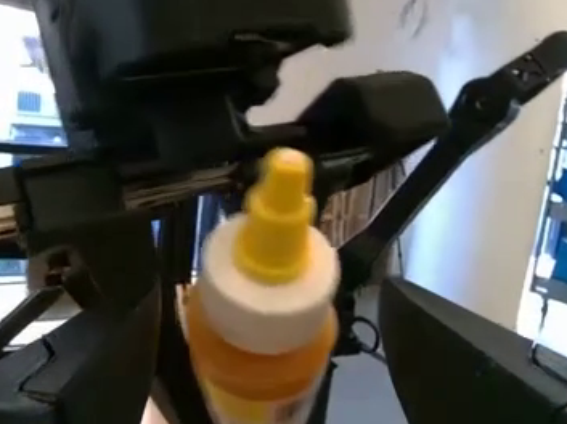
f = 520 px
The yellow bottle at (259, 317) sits 14 mm from the gripper's fingertips.
